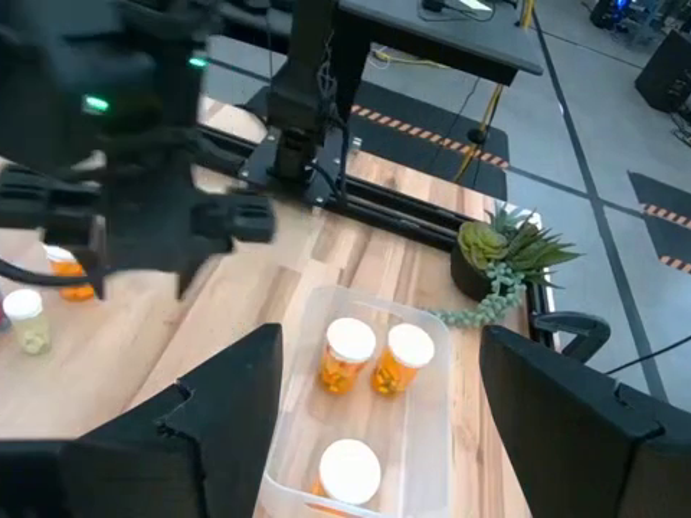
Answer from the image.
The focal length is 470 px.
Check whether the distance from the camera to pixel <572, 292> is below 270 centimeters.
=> Yes
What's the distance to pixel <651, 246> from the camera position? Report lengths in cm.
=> 247.1
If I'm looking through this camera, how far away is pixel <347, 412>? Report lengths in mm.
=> 447
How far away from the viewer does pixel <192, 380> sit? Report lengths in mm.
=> 75
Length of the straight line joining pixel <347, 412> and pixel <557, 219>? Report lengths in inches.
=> 90.0
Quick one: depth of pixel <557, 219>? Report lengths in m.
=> 2.419
